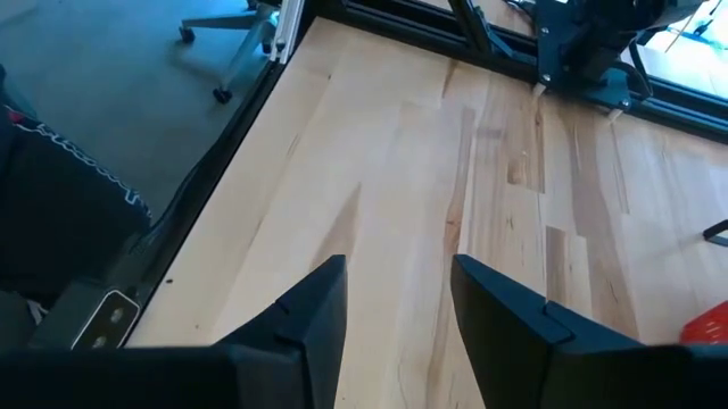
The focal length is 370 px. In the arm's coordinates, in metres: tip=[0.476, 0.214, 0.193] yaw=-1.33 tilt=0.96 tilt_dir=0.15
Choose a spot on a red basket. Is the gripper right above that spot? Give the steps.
Red basket: at (706, 330)
Going straight down, the gripper lands at: (352, 377)
Gap right in the picture ≈ 0.297 m
Gap up in the picture ≈ 0.040 m
Picture right, in the arm's axes = (cos(yaw), sin(yaw)) = (cos(-1.33), sin(-1.33)) = (0.238, -0.971)
Picture up, in the arm's axes = (-sin(yaw), cos(yaw)) = (0.971, 0.238)
Move = gap right * picture right + gap up * picture up = 0.297 * (0.238, -0.971) + 0.040 * (0.971, 0.238) = (0.110, -0.279) m
Target = tip + move = (0.476, 0.214) + (0.110, -0.279) = (0.586, -0.065) m
Length of the move = sqrt(0.110^2 + (-0.279)^2) = 0.300 m
Lined up (within 0.02 m)? 0.300 >= 0.02, so no
